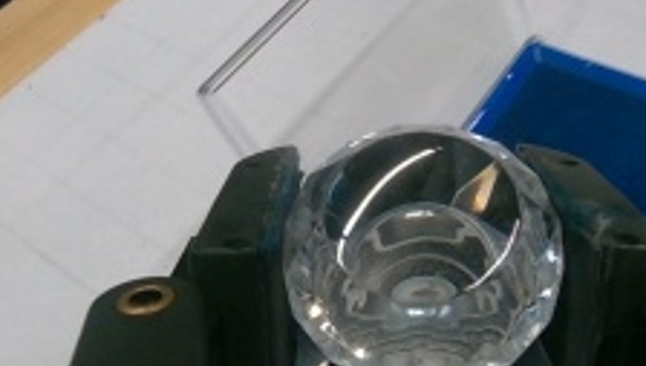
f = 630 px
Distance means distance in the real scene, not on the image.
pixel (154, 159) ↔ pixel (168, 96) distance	39 mm
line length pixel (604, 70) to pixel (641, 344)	202 mm
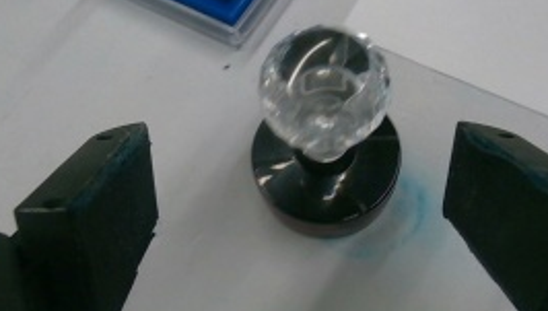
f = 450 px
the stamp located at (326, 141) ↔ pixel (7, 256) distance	78 mm
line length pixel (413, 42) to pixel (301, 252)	104 mm
